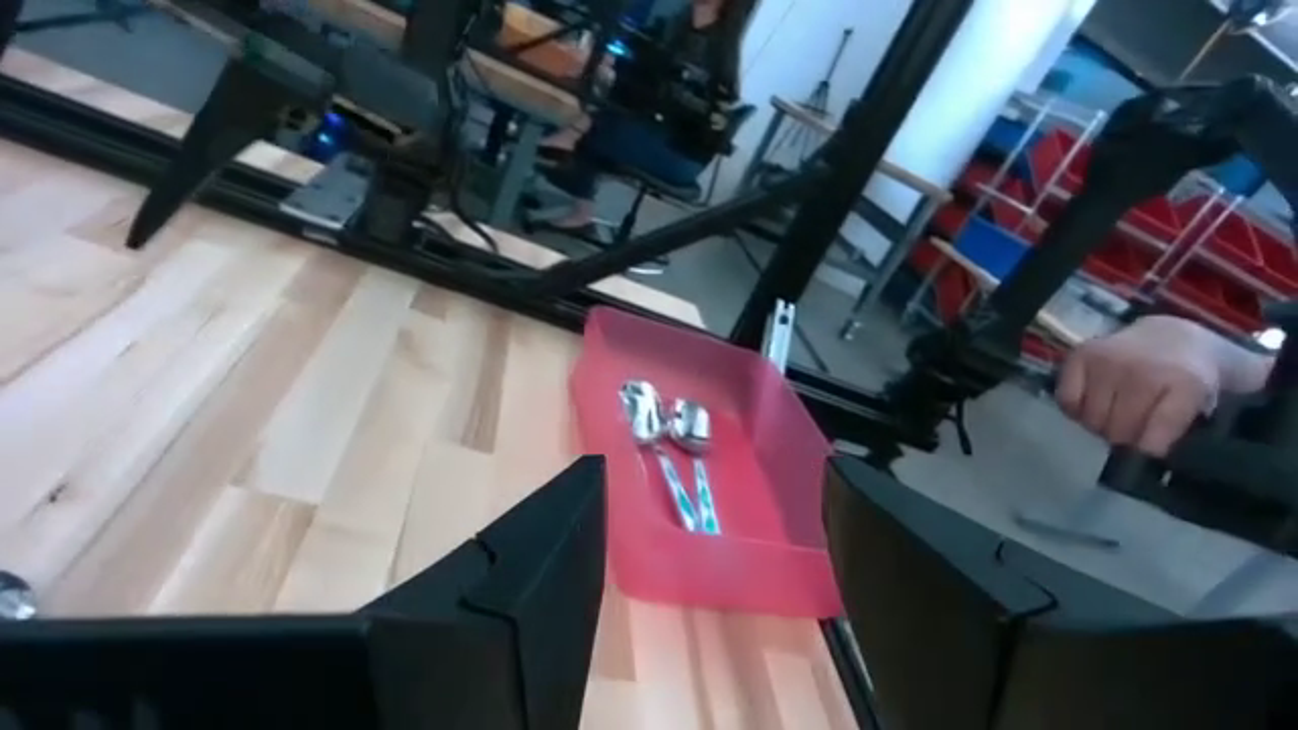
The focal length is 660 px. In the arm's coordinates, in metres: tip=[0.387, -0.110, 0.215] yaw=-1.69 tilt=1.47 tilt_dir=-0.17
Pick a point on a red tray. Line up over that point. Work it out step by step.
Red tray: at (755, 568)
Where the gripper would land: below the image
Offset right in the image ≈ 0.135 m
Offset up in the image ≈ 0.209 m
Image right, in the arm's axes = (cos(yaw), sin(yaw)) = (cos(-1.69), sin(-1.69)) = (-0.119, -0.993)
Image up, in the arm's axes = (-sin(yaw), cos(yaw)) = (0.993, -0.119)
Move = offset right × image right + offset up × image up = 0.135 × (-0.119, -0.993) + 0.209 × (0.993, -0.119) = (0.191, -0.159) m
Target = tip + move = (0.387, -0.110) + (0.191, -0.159) = (0.578, -0.269) m
Distance to move = √(0.191² + (-0.159)²) = 0.249 m
Lined up already (within 0.02 m)? 0.249 ≥ 0.02, so no
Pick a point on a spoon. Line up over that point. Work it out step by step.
Spoon: at (652, 432)
Where the gripper would land: below the image
Offset right in the image ≈ 0.078 m
Offset up in the image ≈ 0.358 m
Image right, in the arm's axes = (cos(yaw), sin(yaw)) = (cos(-1.69), sin(-1.69)) = (-0.119, -0.993)
Image up, in the arm's axes = (-sin(yaw), cos(yaw)) = (0.993, -0.119)
Move = offset right × image right + offset up × image up = 0.078 × (-0.119, -0.993) + 0.358 × (0.993, -0.119) = (0.346, -0.120) m
Target = tip + move = (0.387, -0.110) + (0.346, -0.120) = (0.733, -0.230) m
Distance to move = √(0.346² + (-0.120)²) = 0.366 m
Lined up already (within 0.02 m)? 0.366 ≥ 0.02, so no
